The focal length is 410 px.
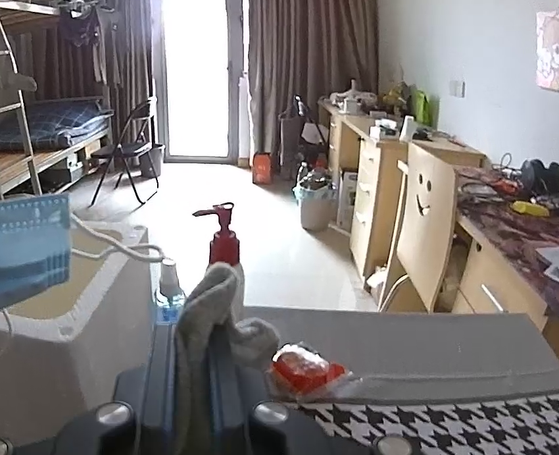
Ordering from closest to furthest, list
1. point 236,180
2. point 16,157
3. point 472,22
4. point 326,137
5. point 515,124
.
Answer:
point 515,124 → point 472,22 → point 16,157 → point 326,137 → point 236,180

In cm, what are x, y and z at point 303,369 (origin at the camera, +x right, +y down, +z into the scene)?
(2.9, 14.6, 40.4)

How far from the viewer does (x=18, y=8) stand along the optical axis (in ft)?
5.698

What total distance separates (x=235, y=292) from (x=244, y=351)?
0.019m

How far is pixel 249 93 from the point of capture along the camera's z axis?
3.651 meters

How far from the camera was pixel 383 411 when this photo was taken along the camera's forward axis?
38.2 cm

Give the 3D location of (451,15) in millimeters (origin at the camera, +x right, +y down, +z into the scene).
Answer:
(1057, -1186, 1949)

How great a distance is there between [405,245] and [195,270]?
1.169 meters

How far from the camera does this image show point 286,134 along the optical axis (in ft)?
10.734

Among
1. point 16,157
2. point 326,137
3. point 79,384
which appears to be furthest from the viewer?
point 326,137

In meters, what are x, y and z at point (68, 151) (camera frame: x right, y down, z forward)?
(-1.562, -0.585, 2.699)

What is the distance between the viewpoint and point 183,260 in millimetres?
2198

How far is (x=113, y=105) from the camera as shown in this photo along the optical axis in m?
3.442

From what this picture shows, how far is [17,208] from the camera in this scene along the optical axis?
0.140 m

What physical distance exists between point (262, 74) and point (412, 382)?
3471 millimetres

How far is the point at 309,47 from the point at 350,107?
111.4cm

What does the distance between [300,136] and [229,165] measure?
3.119 ft

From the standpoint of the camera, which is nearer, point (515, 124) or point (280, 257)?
point (515, 124)

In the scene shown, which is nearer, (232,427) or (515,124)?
(232,427)

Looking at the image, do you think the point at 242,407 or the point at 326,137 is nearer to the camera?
the point at 242,407

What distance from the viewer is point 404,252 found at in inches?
53.45

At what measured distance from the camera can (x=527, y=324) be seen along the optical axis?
531 millimetres

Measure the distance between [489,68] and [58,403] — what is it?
2051 millimetres
